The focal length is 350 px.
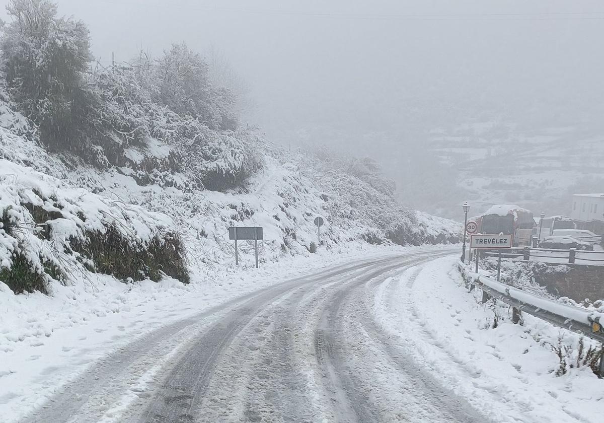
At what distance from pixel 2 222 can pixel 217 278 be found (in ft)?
21.3

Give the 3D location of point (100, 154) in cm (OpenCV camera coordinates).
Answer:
(-910, -256, 1594)

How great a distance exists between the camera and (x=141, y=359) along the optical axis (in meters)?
4.75

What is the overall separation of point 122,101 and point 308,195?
16.7 meters

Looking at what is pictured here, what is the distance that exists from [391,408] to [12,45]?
18.5 m

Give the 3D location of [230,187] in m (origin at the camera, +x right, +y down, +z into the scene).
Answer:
(-4.41, -1.48, 21.84)

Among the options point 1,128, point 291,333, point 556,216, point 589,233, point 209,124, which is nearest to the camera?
point 291,333

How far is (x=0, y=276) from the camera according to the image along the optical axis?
6121mm

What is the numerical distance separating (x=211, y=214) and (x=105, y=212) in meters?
9.09

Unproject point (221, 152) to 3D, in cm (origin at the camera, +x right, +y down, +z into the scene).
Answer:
(-491, -359, 2144)

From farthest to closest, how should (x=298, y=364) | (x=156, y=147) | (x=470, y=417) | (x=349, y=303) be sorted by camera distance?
(x=156, y=147) > (x=349, y=303) > (x=298, y=364) > (x=470, y=417)

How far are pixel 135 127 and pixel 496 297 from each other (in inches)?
684

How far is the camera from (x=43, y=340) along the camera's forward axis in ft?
17.2

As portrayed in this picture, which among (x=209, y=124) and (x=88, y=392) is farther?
(x=209, y=124)

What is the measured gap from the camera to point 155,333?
6.06 m

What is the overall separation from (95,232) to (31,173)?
2.27 metres

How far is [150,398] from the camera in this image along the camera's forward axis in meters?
3.62

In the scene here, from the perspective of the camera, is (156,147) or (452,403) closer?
(452,403)

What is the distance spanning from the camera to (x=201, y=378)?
4184mm

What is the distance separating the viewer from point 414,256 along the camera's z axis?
90.5 ft

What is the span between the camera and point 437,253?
31.7 metres

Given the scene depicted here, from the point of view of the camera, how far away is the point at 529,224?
1275 inches

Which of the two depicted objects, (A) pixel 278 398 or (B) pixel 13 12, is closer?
(A) pixel 278 398
